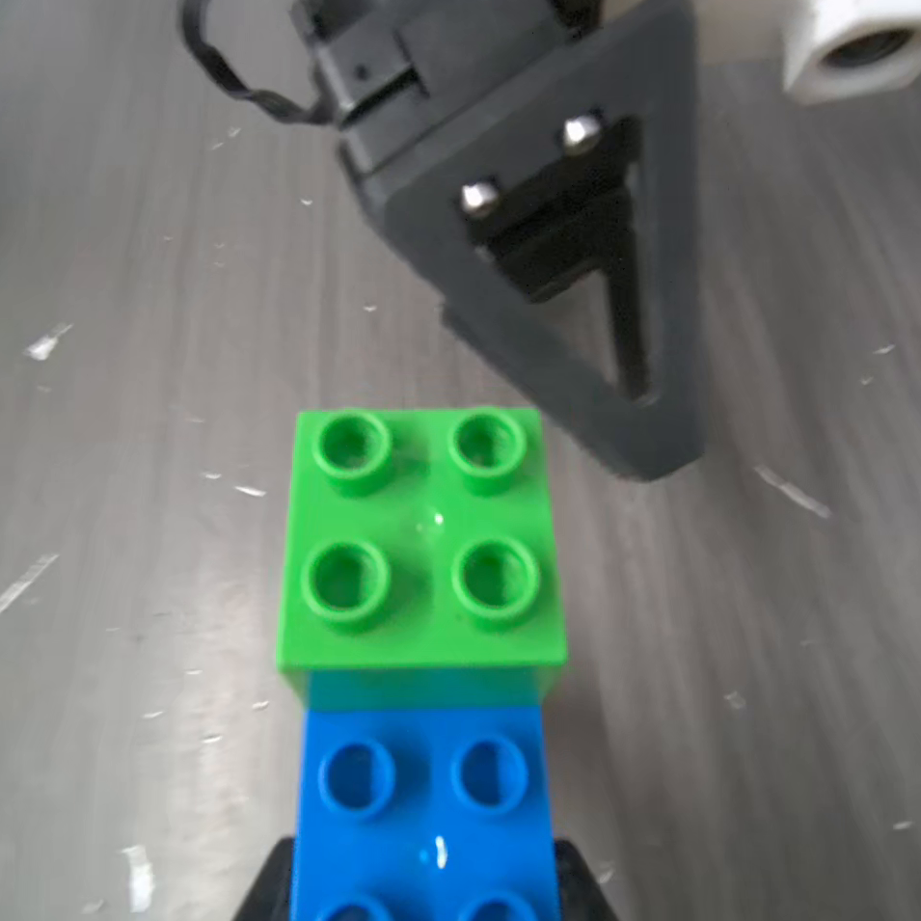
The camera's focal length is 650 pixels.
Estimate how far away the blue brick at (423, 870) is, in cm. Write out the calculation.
Actual size ≈ 3.1 cm
Edges: (293, 874), (554, 868)
Apparent size = √((554 − 293)² + (874 − 868)²) = 261 px
Distance from the camera = focal length × actual size / apparent size = 650 × 3.1 / 261 = 7.7 cm
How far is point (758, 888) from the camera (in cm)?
15.2
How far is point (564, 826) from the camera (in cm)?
16.5
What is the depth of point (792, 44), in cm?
15.6
